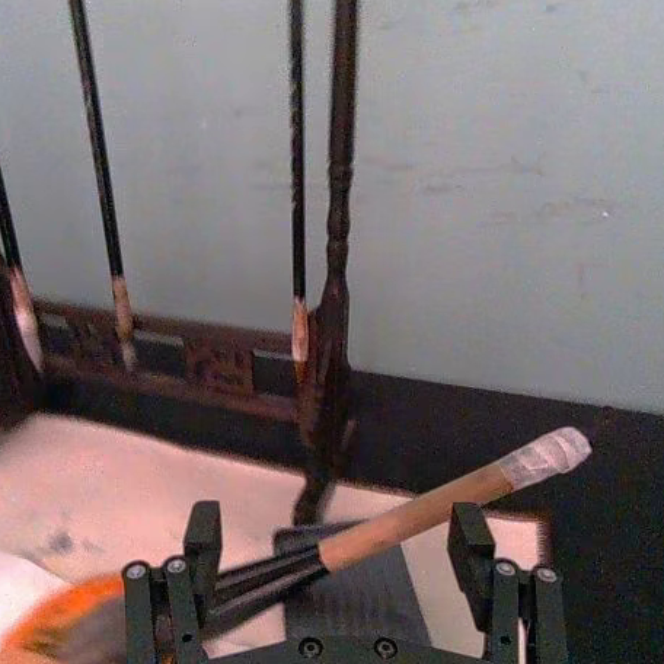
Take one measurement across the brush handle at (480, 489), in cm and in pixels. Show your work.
Physical size ≈ 11.6 cm
Endpoints: (324, 563), (586, 439)
Size in pixels = √((586 − 324)² + (563 − 439)²) = 290 px
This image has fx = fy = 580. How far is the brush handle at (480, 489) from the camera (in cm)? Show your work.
Depth = focal length × physical size ÷ size in pixels = 580 × 11.6 ÷ 290 = 23.2 cm
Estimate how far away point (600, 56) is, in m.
0.37
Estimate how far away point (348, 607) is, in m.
0.24
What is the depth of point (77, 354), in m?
0.41
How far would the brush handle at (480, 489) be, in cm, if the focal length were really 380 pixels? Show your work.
Depth = focal length × physical size ÷ size in pixels = 380 × 11.6 ÷ 290 = 15.2 cm
